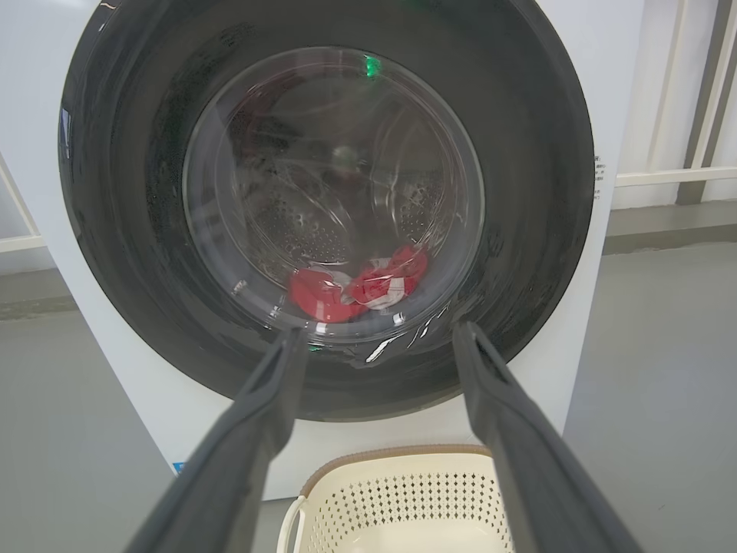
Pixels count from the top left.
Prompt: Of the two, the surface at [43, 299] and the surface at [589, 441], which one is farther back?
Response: The surface at [43, 299].

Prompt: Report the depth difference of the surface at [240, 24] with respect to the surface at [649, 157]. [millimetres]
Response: -894 mm.

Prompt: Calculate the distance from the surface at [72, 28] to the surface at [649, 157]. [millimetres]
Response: 1477 mm.

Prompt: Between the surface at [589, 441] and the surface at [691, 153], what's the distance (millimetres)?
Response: 1161 mm.

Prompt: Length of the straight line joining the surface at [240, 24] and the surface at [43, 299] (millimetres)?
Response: 1208 mm.

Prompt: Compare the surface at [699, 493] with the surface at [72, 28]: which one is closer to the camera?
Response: The surface at [72, 28].

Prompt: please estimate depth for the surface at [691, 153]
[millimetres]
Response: 1173 mm.

